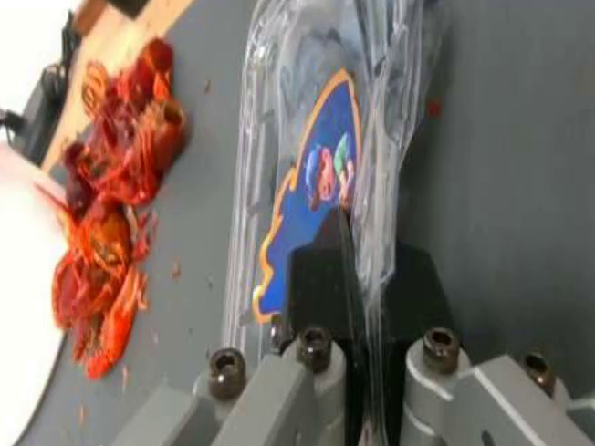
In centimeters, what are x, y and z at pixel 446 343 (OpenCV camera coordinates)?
(3.3, 2.0, 9.6)

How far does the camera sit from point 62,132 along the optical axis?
0.609 m

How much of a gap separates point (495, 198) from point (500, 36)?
1.88 inches

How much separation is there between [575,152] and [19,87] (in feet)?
3.338

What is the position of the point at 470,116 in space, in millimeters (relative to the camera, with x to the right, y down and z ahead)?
(62, -29, 157)

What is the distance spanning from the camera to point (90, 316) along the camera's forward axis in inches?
12.31

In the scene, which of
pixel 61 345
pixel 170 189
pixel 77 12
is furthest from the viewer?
pixel 77 12

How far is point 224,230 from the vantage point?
253 millimetres

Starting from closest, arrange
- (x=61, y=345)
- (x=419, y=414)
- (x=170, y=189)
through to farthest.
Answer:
(x=419, y=414), (x=170, y=189), (x=61, y=345)

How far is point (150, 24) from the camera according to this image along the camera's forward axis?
468mm

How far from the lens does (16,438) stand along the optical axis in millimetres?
387

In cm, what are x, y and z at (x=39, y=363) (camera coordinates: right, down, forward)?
(-20.7, 8.5, 36.5)

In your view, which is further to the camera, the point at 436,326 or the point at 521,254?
the point at 521,254

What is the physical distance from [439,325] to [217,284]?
0.161 metres

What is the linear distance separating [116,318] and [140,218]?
2.40 inches

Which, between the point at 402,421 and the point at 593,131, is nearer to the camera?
the point at 402,421

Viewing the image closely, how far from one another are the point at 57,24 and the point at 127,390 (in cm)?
65.4

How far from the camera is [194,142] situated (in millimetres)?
310

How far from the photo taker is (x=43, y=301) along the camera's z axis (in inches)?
14.27

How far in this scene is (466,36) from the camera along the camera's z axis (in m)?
0.168

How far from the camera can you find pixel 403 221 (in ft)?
0.546

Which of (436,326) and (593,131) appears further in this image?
(593,131)
